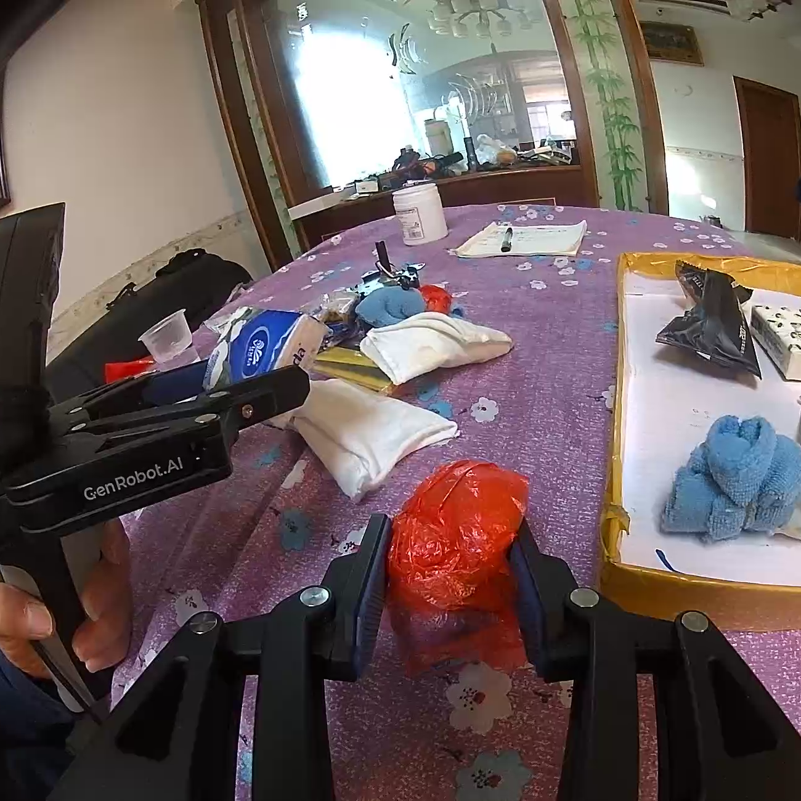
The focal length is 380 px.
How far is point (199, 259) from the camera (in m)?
1.307
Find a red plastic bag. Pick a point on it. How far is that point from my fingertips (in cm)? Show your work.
Where the fingertips would meet: pixel (446, 530), depth ~ 12.9 cm
Red plastic bag: pixel (451, 585), depth ~ 9.3 cm
Ahead = object depth - fingertip depth = 9.3 - 12.9 = -3.6 cm
Right of the fingertips ~ 0.1 cm
Down from the fingertips ~ 0.5 cm
Total distance = sqrt(ahead**2 + right**2 + down**2) = sqrt((-3.6)**2 + 0.1**2 + 0.5**2) = 3.6 cm
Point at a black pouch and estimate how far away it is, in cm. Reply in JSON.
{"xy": [715, 329], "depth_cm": 19.1}
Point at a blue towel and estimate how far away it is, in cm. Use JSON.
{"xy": [742, 479], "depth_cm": 9.4}
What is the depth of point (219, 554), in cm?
16.8
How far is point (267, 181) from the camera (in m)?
1.441
